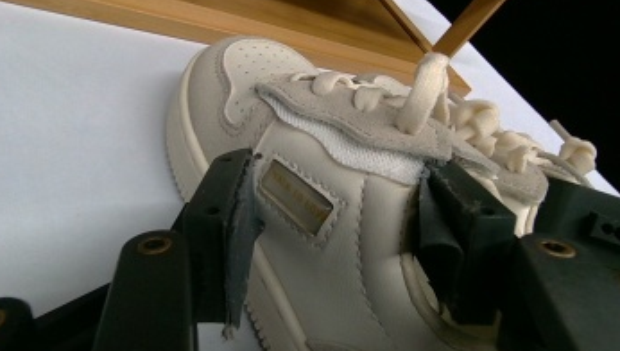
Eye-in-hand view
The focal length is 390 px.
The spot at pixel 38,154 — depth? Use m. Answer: Maybe 0.117 meters.
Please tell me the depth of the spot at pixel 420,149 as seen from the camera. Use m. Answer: I'd estimate 0.093 meters.
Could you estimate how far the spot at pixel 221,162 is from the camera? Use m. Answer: Roughly 0.094 meters from the viewpoint.
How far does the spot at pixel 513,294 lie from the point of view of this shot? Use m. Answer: Its depth is about 0.071 meters.
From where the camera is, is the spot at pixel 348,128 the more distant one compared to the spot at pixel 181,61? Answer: No
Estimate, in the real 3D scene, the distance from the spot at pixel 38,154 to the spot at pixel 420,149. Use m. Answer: About 0.113 meters, straight-line.
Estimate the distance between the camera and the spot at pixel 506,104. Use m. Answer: Somewhere near 0.415 meters.
